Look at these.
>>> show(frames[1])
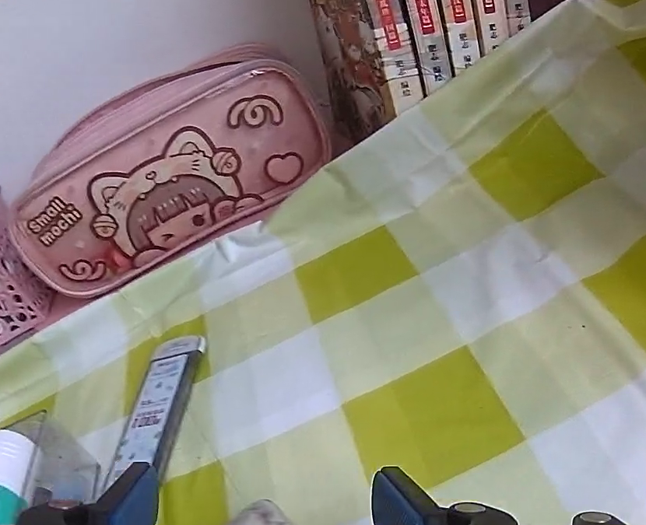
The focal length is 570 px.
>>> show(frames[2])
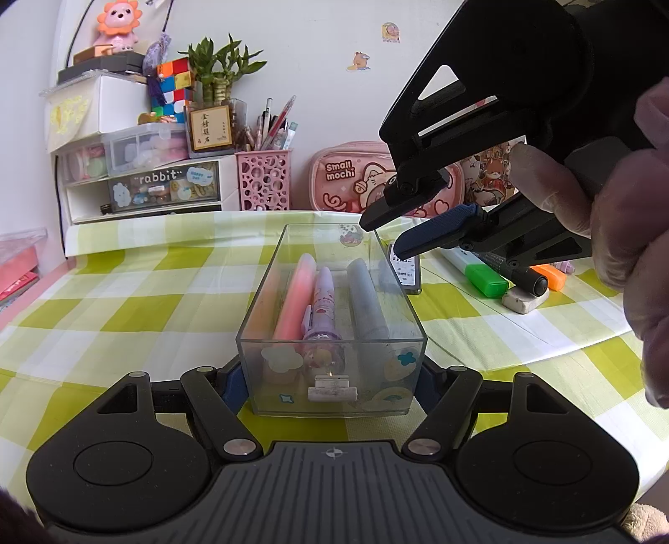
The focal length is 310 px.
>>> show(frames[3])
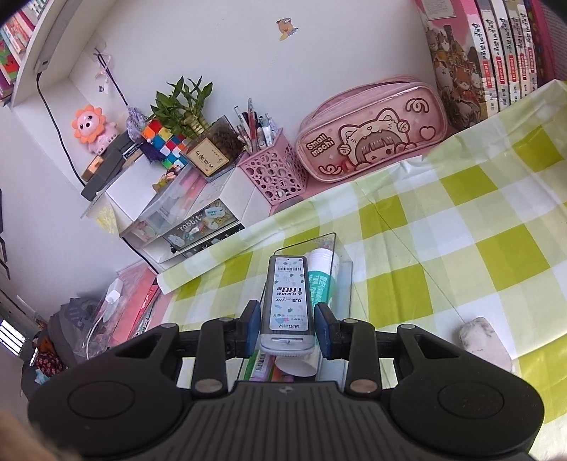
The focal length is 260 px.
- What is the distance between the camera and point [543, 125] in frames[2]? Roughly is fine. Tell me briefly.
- 8 cm.
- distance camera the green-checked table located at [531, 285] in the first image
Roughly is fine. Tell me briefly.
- Maybe 24 cm.
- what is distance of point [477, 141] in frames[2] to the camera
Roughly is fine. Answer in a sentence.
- It's about 10 cm away.
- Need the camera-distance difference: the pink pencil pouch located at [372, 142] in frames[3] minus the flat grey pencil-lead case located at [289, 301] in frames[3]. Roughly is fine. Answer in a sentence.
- It's 18 cm farther away.
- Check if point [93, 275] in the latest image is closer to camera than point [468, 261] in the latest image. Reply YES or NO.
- NO
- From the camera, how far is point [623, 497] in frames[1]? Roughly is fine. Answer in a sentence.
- Point [623, 497] in frames[1] sits about 15 cm away.
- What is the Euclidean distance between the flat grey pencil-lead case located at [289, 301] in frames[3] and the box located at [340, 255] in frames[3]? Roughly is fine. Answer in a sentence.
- That's roughly 11 cm.
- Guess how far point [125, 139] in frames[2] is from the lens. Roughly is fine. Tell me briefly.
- Roughly 26 cm from the viewpoint.
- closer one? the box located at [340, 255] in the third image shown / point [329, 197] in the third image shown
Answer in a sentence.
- I'd say the box located at [340, 255] in the third image shown.
